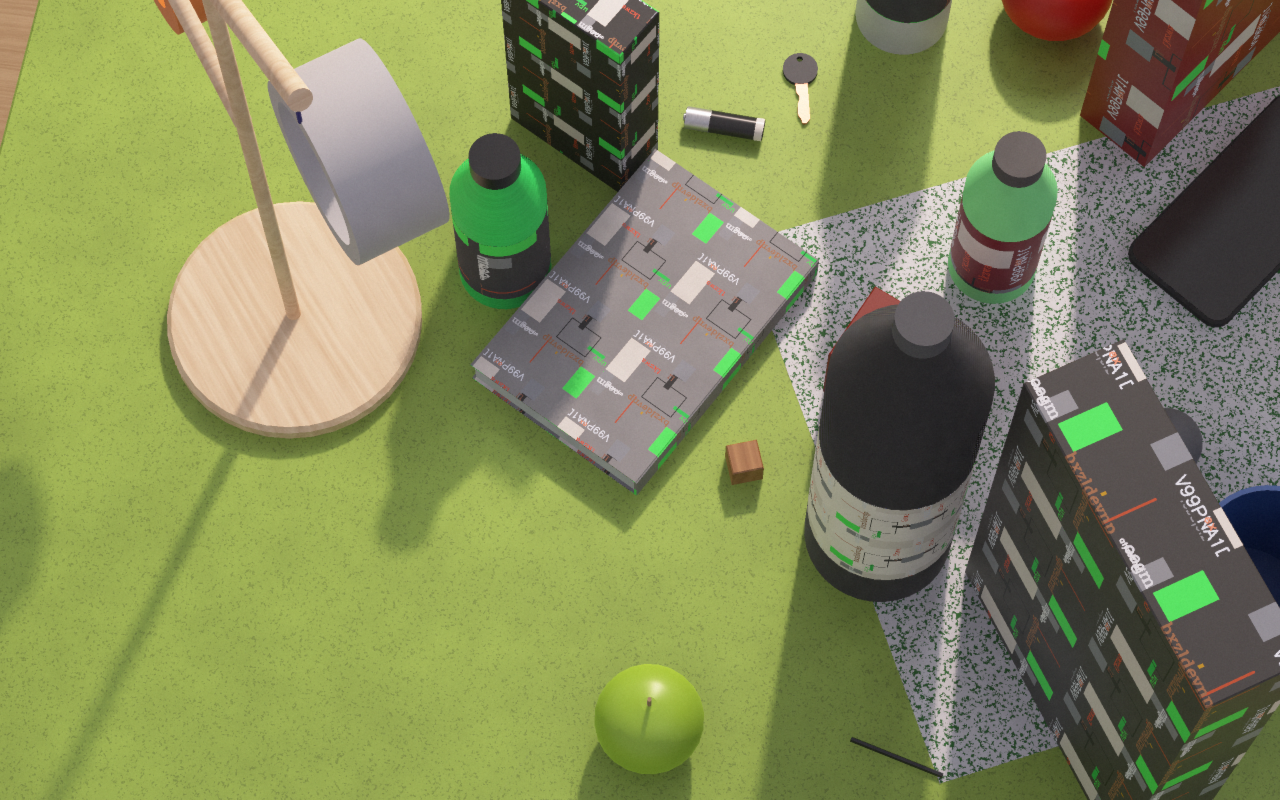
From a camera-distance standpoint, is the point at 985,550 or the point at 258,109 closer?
the point at 985,550

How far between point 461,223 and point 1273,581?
52.4 centimetres

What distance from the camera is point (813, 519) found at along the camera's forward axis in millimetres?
1695

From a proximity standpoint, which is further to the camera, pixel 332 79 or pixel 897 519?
pixel 897 519

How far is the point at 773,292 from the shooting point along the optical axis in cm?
179.0

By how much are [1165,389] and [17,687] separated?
27.94 inches

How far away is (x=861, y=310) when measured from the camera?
174.5cm

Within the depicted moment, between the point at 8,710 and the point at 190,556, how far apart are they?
0.138m

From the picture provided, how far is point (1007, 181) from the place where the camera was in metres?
1.688

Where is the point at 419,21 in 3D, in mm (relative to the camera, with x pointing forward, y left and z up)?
(1888, 142, 243)

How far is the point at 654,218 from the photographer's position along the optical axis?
1810 mm

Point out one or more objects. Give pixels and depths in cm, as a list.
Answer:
- box (586, 79): 173.3 cm
- bottle (1003, 220): 171.2 cm

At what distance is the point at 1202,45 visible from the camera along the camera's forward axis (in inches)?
68.34

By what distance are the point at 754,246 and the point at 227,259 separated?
32.4cm

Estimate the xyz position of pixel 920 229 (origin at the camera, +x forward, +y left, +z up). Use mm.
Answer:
(1830, -175, 106)

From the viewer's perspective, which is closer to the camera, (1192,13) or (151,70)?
(1192,13)

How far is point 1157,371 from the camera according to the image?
1.793 metres

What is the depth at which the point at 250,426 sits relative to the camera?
1.767 metres
